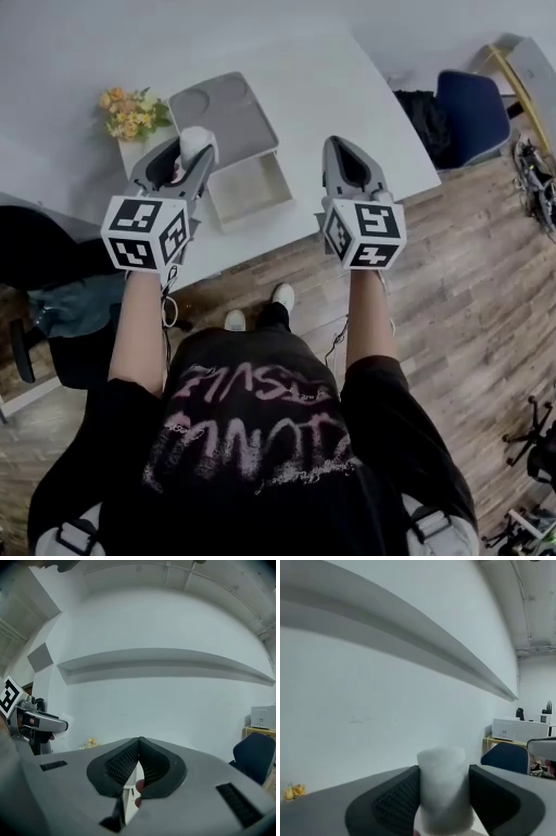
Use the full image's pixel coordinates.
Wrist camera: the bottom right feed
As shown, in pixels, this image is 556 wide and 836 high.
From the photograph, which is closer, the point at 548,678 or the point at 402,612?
the point at 402,612

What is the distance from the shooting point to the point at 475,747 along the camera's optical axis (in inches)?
48.46

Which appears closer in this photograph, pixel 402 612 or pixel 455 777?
pixel 455 777

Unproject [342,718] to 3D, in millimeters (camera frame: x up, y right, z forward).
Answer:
(-66, -261, 421)

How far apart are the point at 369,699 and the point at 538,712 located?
16.105 ft

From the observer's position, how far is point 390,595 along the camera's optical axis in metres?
0.370

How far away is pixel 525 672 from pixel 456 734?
4.408m

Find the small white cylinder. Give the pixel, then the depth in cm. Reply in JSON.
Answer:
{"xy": [444, 790], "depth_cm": 7.7}

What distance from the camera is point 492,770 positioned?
72mm

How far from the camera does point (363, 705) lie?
1.549 feet

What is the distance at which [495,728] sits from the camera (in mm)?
1293

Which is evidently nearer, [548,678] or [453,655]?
[453,655]

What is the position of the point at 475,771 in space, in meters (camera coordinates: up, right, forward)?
(-0.053, 0.040, 0.077)

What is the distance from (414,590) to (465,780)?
23.16 inches

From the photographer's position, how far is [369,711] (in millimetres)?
488

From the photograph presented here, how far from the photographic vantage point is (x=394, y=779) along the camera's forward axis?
73 mm

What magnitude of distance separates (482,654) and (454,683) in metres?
0.335

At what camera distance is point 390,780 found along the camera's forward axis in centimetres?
7.2
